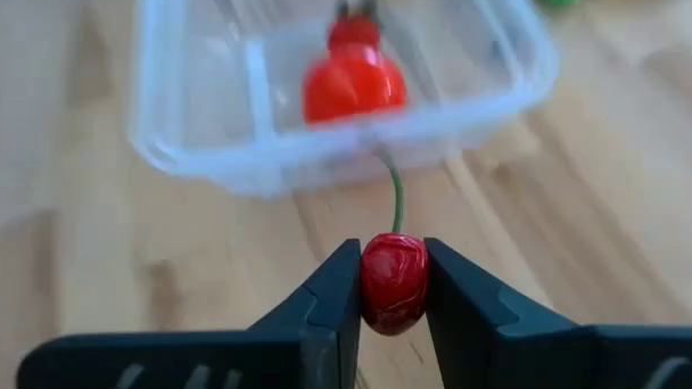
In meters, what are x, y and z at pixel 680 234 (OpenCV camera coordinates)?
(0.167, 0.020, 0.178)

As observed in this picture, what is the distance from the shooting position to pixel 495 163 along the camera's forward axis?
205 millimetres

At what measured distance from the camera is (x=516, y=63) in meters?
0.232

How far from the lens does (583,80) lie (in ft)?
0.740

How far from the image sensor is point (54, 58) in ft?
0.901

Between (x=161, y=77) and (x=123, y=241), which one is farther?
(x=161, y=77)

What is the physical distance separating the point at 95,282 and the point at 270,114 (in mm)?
132

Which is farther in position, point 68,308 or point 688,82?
point 688,82

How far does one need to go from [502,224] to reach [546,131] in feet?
0.221

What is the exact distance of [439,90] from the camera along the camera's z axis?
232 millimetres

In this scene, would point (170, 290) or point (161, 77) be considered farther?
point (161, 77)

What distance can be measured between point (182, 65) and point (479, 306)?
260mm

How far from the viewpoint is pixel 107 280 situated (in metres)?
0.195

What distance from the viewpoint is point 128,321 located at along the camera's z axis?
18.4cm

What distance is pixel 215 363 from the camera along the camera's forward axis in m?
0.037

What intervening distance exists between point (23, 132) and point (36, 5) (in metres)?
0.133

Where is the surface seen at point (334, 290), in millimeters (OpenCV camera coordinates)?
(-2, 19, 74)

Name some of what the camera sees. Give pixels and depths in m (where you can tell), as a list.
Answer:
- tupperware (205, 157)
- small red cherry (394, 283): 0.088 m
